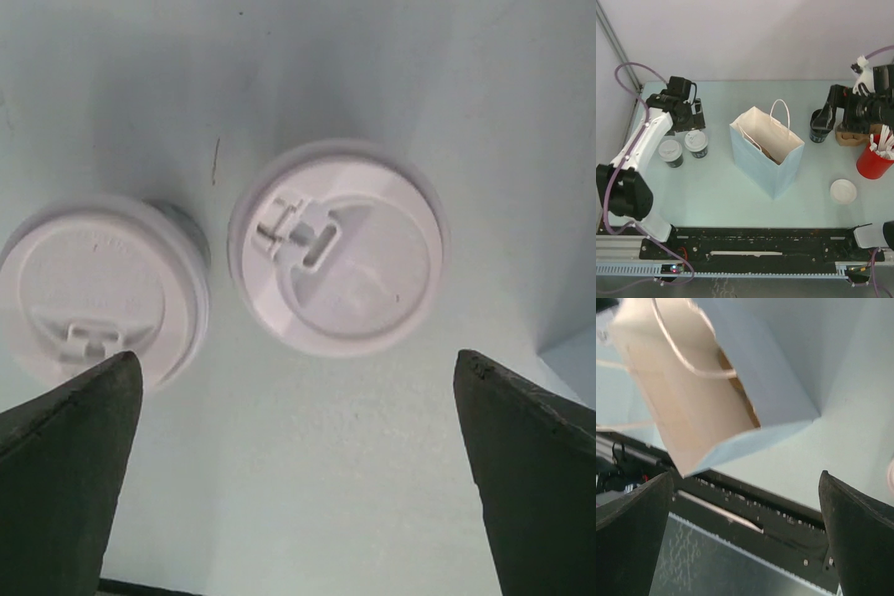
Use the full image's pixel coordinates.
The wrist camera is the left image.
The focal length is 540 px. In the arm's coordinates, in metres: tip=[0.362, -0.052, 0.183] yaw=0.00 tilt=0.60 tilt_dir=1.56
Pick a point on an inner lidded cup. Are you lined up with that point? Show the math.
Inner lidded cup: pixel (338, 248)
Going straight down, the gripper lands at: (298, 298)
Gap right in the image ≈ 0.016 m
Gap up in the image ≈ 0.020 m
Image right, in the arm's axes = (cos(yaw), sin(yaw)) = (cos(0.00), sin(0.00)) = (1.000, 0.000)
Image up, in the arm's axes = (-sin(yaw), cos(yaw)) = (0.000, 1.000)
Move = gap right × image right + gap up × image up = 0.016 × (1.000, 0.000) + 0.020 × (0.000, 1.000) = (0.016, 0.020) m
New position = tip + move = (0.362, -0.052) + (0.016, 0.020) = (0.378, -0.032) m
Length of the move = √(0.016² + 0.020²) = 0.026 m
Lined up (within 0.02 m)? 0.026 ≥ 0.02, so no
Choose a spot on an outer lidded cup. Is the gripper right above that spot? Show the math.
Outer lidded cup: pixel (103, 299)
Going straight down, the gripper lands at: (298, 298)
Gap right in the image ≈ -0.078 m
Gap up in the image ≈ 0.000 m
Image right, in the arm's axes = (cos(yaw), sin(yaw)) = (cos(0.00), sin(0.00)) = (1.000, 0.000)
Image up, in the arm's axes = (-sin(yaw), cos(yaw)) = (0.000, 1.000)
Move = gap right × image right + gap up × image up = -0.078 × (1.000, 0.000) + 0.000 × (0.000, 1.000) = (-0.078, 0.000) m
New position = tip + move = (0.362, -0.052) + (-0.078, 0.000) = (0.284, -0.052) m
Length of the move = √((-0.078)² + 0.000²) = 0.078 m
Lined up (within 0.02 m)? 0.078 ≥ 0.02, so no
